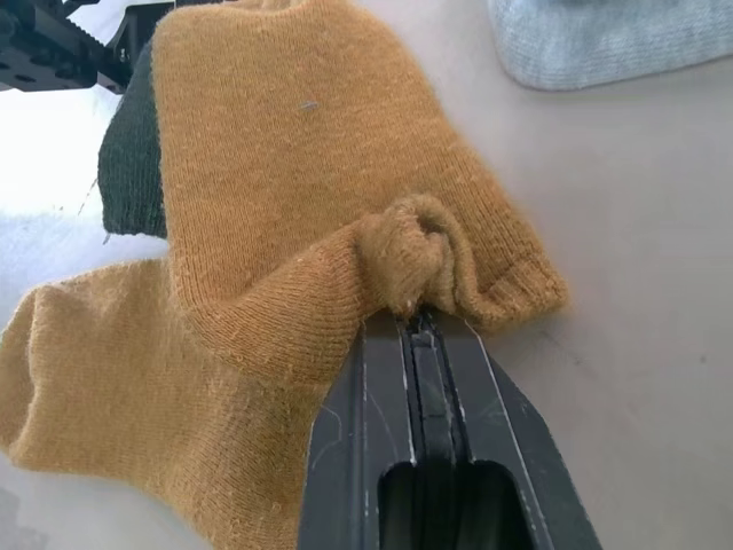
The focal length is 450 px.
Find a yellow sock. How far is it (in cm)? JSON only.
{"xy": [288, 206], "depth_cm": 11.1}
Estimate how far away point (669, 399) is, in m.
0.088
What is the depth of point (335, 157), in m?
0.114
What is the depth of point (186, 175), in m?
0.112
